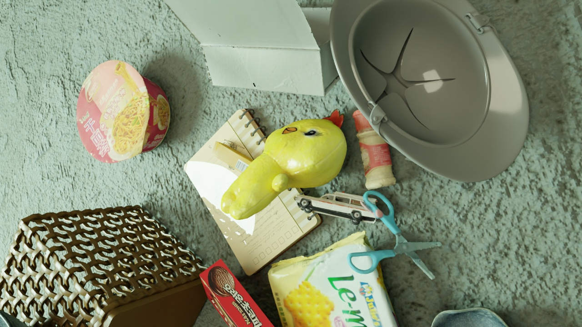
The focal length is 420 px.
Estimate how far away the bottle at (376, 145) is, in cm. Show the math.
Edge pixels: (358, 109), (372, 189)
Physical size ≈ 10.8 cm
Size in the image = √((372 − 358)² + (189 − 109)²) = 81 px
Distance = focal length × physical size / size in the image = 420 × 10.8 / 81 = 56.0 cm
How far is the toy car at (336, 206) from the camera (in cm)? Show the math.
Edge pixels: (296, 203), (372, 212)
Physical size ≈ 10.4 cm
Size in the image = √((372 − 296)² + (212 − 203)²) = 77 px
Distance = focal length × physical size / size in the image = 420 × 10.4 / 77 = 56.7 cm
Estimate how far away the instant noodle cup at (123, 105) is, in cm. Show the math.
Edge pixels: (117, 59), (117, 162)
Physical size ≈ 18.4 cm
Size in the image = 162 − 59 = 103 px
Distance = focal length × physical size / size in the image = 420 × 18.4 / 103 = 75.0 cm
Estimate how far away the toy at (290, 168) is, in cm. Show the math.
Edge pixels: (221, 199), (347, 144)
Physical size ≈ 18.4 cm
Size in the image = √((347 − 221)² + (199 − 144)²) = 137 px
Distance = focal length × physical size / size in the image = 420 × 18.4 / 137 = 56.4 cm
